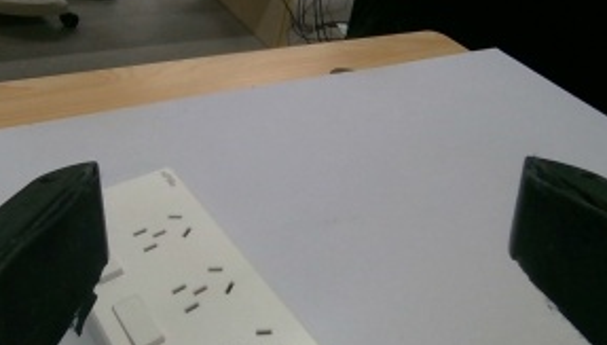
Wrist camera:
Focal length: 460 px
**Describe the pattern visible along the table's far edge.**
light wood grain

**Guess how far the white power strip seen at column 210, row 320 is from the lens. [cm]**
It's 23.0 cm away.

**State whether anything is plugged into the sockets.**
no, they are empty

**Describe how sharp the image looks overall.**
slightly soft and grainy

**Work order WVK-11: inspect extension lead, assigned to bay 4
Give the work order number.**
WVK-11

